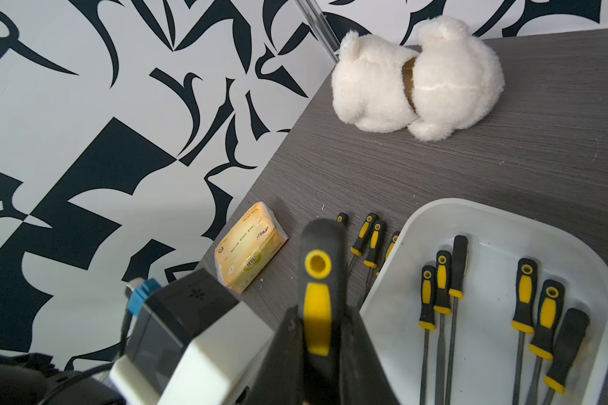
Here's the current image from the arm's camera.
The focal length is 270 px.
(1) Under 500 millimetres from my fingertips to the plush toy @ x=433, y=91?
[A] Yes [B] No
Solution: A
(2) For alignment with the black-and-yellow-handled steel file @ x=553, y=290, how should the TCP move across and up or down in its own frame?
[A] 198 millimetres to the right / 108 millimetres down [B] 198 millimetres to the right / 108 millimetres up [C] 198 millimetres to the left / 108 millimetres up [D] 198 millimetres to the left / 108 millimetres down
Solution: A
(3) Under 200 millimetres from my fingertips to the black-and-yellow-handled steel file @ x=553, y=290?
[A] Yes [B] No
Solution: B
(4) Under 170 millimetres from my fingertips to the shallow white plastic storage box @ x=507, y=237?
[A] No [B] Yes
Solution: A
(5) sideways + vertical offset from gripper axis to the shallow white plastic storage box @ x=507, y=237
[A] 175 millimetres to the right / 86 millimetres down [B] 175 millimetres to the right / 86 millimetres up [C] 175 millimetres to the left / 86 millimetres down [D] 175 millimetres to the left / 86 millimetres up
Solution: A
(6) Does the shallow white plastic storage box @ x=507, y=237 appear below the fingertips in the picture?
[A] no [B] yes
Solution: A
